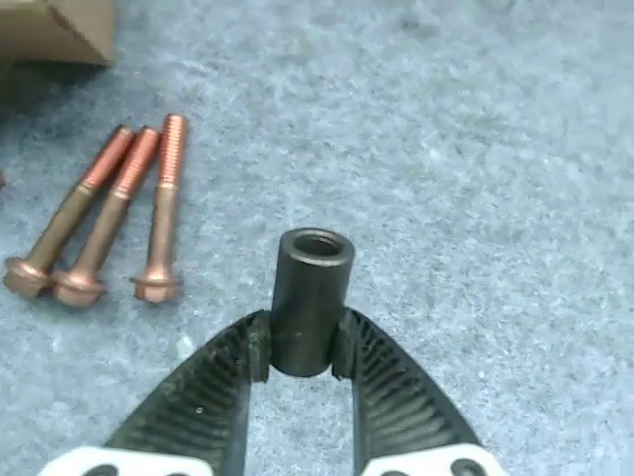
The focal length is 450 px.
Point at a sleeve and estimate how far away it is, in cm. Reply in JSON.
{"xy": [312, 278], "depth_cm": 10.6}
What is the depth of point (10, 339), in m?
0.183
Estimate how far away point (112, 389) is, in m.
0.187
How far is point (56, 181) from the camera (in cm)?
18.3
